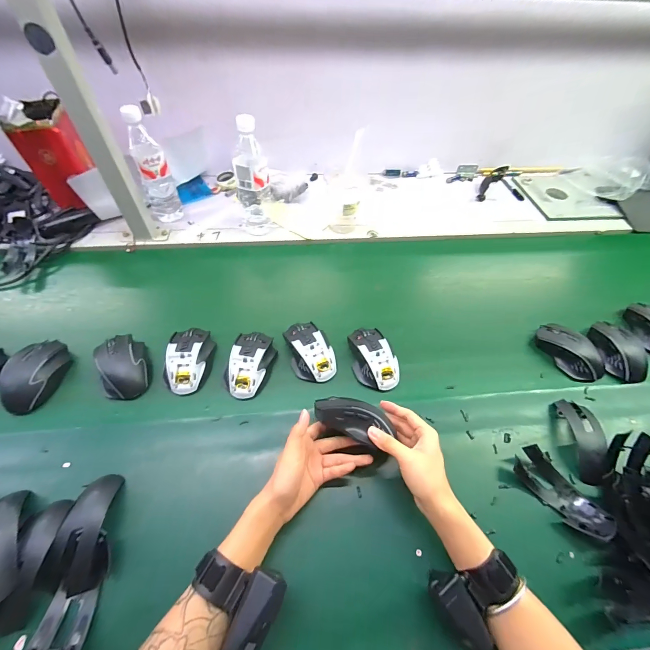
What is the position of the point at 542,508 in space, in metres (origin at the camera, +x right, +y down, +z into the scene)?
(0.283, 0.238, 0.416)

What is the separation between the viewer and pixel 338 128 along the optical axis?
843 mm

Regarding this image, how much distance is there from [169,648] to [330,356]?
373 millimetres

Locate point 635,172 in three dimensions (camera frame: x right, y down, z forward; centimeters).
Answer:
(82.4, -40.6, 85.0)

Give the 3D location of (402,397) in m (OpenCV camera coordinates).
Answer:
(0.122, 0.114, 0.507)

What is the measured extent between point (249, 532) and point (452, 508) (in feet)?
0.735

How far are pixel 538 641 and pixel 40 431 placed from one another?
26.02 inches

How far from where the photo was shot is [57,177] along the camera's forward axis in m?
0.673

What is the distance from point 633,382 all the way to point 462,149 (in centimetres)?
70.2

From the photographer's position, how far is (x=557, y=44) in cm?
75.5

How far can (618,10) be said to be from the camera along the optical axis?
2.342ft

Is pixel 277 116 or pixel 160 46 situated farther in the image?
pixel 277 116

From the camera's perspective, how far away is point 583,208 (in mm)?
833

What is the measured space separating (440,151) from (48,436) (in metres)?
1.053

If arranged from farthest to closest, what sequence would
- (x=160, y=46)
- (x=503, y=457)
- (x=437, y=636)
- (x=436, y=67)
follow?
1. (x=436, y=67)
2. (x=160, y=46)
3. (x=503, y=457)
4. (x=437, y=636)

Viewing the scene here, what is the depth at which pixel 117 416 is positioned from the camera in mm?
484

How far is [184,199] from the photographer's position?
81.3cm

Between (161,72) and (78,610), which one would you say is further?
(161,72)

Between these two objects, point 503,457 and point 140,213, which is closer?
point 503,457

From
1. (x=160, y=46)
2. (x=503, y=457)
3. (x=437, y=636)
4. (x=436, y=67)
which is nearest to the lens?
(x=437, y=636)

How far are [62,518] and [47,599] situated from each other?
76 mm

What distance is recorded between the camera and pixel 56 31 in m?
0.432

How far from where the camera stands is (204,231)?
2.401ft
